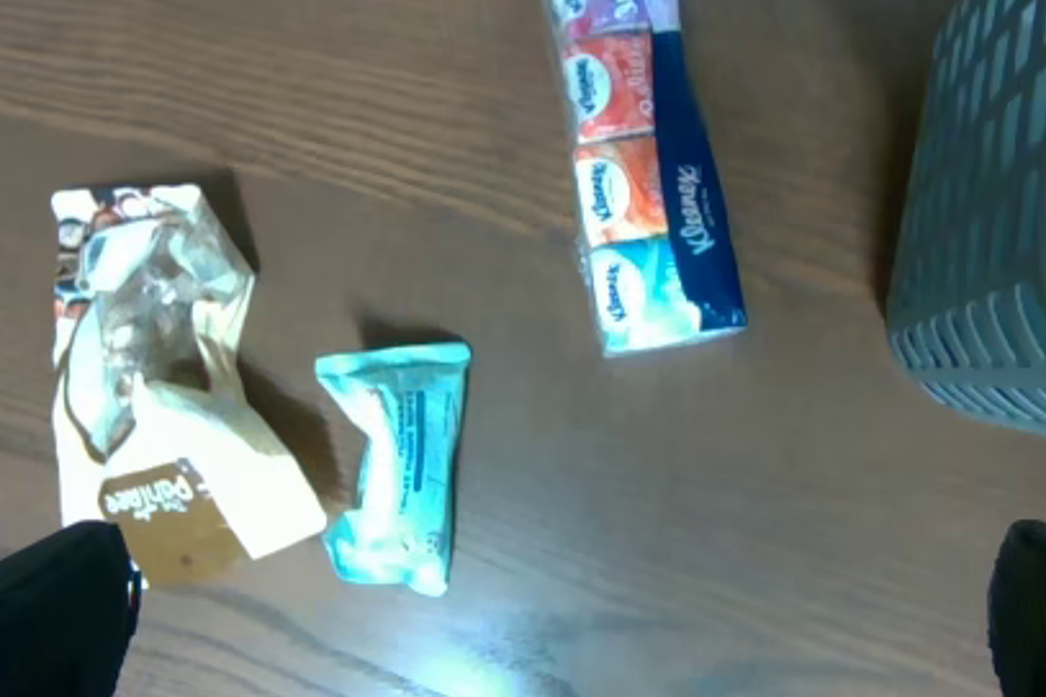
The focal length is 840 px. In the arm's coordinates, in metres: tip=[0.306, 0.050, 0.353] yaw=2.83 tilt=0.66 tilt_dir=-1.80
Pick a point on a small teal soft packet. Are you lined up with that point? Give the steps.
Small teal soft packet: at (394, 387)
Spot straight below the gripper: (562, 471)
Gap right in the picture ≈ -0.084 m
Gap up in the picture ≈ 0.041 m
Picture right, in the arm's axes = (cos(yaw), sin(yaw)) = (cos(2.83), sin(2.83)) = (-0.952, 0.307)
Picture up, in the arm's axes = (-sin(yaw), cos(yaw)) = (-0.307, -0.952)
Move = gap right * picture right + gap up * picture up = -0.084 * (-0.952, 0.307) + 0.041 * (-0.307, -0.952) = (0.067, -0.065) m
Goal = tip + move = (0.306, 0.050) + (0.067, -0.065) = (0.373, -0.015) m
Length of the move = sqrt(0.067^2 + (-0.065)^2) = 0.093 m
Lined up (within 0.02 m)? 0.093 >= 0.02, so no
